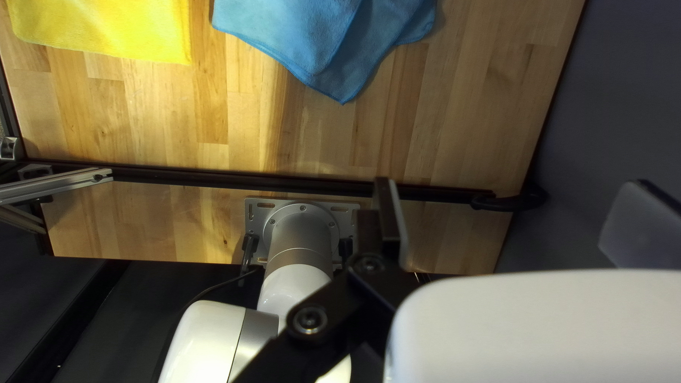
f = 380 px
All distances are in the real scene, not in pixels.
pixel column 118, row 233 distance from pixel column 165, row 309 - 39.0 cm.
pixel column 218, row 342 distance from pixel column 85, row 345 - 66.2 cm.
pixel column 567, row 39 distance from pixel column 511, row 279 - 59.0 cm.
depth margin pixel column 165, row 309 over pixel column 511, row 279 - 85.3 cm.
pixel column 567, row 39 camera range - 54.0 cm.
